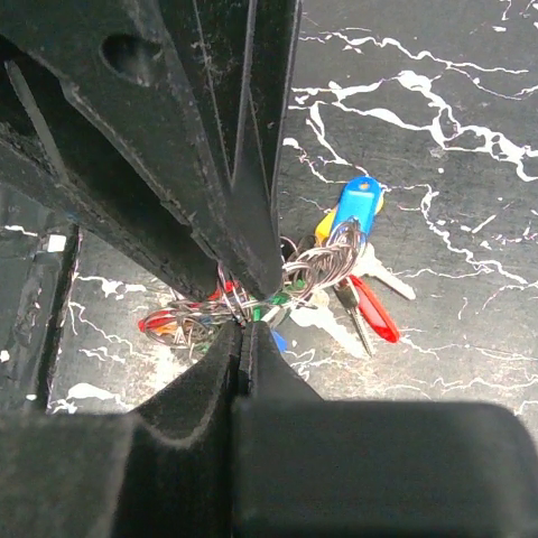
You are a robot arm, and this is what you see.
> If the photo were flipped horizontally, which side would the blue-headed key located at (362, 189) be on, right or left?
Left.
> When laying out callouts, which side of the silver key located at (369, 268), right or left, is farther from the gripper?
Right.
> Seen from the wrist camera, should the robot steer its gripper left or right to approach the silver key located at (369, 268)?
Right.
